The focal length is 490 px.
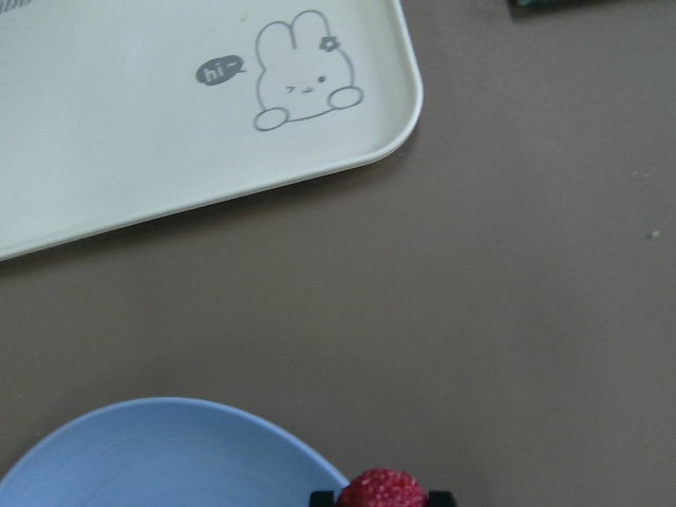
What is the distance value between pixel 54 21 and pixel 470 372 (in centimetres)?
31.4

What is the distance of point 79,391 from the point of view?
25.6 centimetres

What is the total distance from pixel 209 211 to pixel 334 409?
120 mm

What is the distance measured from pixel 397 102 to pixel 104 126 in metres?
0.168

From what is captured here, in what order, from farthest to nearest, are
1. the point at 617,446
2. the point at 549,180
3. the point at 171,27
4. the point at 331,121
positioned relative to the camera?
1. the point at 171,27
2. the point at 331,121
3. the point at 549,180
4. the point at 617,446

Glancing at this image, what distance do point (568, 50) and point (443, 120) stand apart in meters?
0.068

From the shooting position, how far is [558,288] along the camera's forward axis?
0.713 ft

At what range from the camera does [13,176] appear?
0.286m

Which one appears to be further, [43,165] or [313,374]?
[43,165]

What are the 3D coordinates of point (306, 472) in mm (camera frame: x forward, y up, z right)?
(204, -92, -14)

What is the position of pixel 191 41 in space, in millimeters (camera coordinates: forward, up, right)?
(277, 119, -84)

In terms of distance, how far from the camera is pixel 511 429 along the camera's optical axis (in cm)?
21.1

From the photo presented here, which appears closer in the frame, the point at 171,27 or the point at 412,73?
the point at 412,73

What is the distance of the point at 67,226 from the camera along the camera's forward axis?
0.891 feet

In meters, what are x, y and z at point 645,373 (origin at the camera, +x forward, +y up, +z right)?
(0.205, -0.051, 0.129)

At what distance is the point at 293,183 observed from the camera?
0.245 m

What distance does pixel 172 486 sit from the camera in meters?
0.227

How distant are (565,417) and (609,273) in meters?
0.066

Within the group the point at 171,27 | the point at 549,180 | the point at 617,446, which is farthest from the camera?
the point at 171,27

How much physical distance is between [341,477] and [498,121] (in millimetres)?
176

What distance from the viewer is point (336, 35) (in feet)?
0.851

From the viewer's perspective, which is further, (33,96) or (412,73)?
(33,96)

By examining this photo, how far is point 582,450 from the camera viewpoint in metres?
0.204
